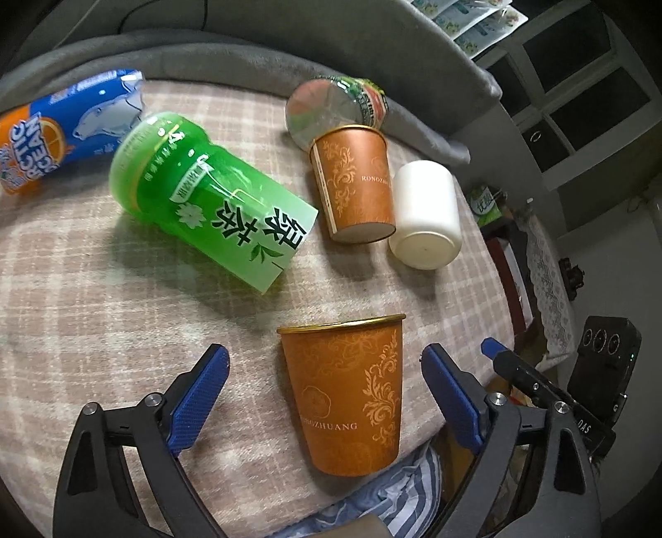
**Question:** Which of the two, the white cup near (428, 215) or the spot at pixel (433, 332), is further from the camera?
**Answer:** The spot at pixel (433, 332).

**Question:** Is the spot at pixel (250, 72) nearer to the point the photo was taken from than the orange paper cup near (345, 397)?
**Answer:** No.

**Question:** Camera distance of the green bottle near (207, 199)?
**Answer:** 10.8 cm.

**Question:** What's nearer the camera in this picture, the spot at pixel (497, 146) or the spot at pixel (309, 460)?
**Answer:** The spot at pixel (309, 460).

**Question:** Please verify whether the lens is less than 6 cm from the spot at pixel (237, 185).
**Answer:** No.

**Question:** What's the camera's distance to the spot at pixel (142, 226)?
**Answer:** 13.3 cm.

